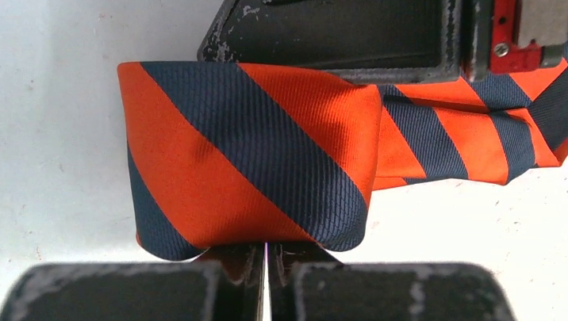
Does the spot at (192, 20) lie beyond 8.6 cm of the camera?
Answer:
Yes.
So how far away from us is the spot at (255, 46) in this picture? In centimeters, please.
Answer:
Its depth is about 10.4 cm.
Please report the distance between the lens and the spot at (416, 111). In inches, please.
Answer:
About 6.1 in from the camera.
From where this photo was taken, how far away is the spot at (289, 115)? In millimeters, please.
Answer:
That's 88 mm.
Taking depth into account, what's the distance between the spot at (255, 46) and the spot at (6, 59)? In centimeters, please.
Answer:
My estimate is 8.0 cm.
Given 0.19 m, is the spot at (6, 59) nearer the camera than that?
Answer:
Yes.
